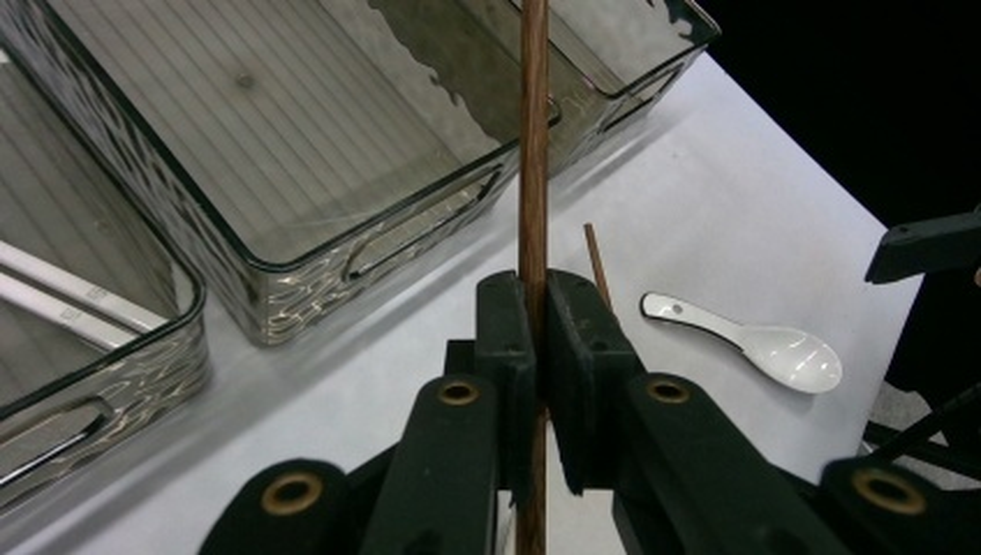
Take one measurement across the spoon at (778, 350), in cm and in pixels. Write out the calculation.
True size ≈ 11.9 cm
Edge pixels: (669, 296), (839, 380)
Size in pixels = √((839 - 669)² + (380 - 296)²) = 190 px
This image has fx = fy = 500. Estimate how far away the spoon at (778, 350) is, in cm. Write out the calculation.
Distance from the camera = focal length · true size / size in pixels = 500 · 11.9 / 190 = 31.3 cm
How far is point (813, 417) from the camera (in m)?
0.315
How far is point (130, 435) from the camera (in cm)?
17.7
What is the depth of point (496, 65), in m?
0.240
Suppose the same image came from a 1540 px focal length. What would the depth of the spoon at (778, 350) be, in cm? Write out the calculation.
Distance from the camera = focal length · true size / size in pixels = 1540 · 11.9 / 190 = 96.5 cm
